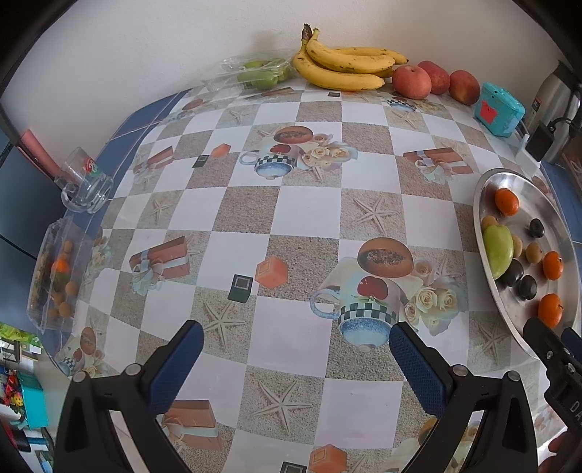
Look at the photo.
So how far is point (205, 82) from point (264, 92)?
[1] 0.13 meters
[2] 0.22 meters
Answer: 1
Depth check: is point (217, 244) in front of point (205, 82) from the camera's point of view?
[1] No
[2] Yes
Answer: 2
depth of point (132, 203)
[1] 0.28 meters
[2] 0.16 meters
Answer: 1
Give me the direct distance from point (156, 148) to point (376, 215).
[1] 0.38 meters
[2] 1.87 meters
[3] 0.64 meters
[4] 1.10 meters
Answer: 1
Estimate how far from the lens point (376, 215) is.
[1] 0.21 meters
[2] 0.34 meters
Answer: 1
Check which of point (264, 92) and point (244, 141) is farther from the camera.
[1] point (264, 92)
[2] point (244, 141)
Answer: 1
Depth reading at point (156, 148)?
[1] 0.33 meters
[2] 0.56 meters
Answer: 1
